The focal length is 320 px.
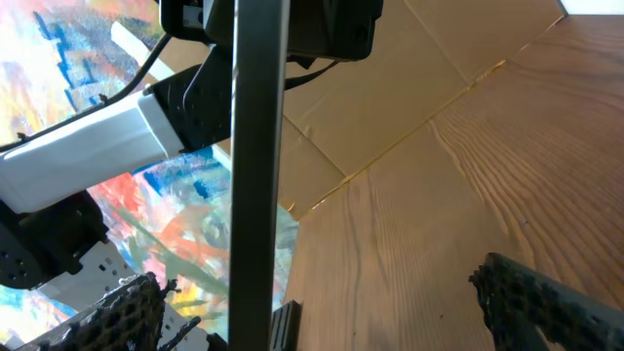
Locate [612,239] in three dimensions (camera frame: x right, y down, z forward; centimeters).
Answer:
(29.3, 6.3, 30.3)

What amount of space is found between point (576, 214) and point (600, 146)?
10.4cm

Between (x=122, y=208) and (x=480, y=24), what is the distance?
112.3cm

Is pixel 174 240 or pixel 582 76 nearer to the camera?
pixel 582 76

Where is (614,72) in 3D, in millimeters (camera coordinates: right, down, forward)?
(434, -144, 445)

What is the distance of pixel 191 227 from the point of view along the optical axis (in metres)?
1.038

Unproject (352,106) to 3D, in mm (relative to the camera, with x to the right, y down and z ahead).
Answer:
(109, -169, 796)

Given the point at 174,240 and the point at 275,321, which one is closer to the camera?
the point at 275,321

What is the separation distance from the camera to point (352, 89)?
2.549 feet

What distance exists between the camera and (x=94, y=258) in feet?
1.101

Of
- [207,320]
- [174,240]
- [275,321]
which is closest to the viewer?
[275,321]

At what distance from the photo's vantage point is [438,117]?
750mm

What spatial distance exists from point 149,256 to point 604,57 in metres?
1.288

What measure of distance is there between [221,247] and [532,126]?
92.0 cm

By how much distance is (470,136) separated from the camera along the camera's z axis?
59.4 cm

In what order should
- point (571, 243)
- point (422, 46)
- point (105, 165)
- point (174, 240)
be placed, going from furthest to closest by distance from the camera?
point (174, 240), point (422, 46), point (571, 243), point (105, 165)

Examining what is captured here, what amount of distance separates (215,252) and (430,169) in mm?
771

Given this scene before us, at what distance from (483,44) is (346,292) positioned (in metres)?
0.605

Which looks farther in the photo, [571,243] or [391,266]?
[391,266]

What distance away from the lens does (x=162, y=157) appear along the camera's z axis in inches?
9.69

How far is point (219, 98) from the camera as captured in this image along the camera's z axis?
0.713 ft

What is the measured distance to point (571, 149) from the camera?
40.7cm

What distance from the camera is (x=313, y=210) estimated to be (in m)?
0.933
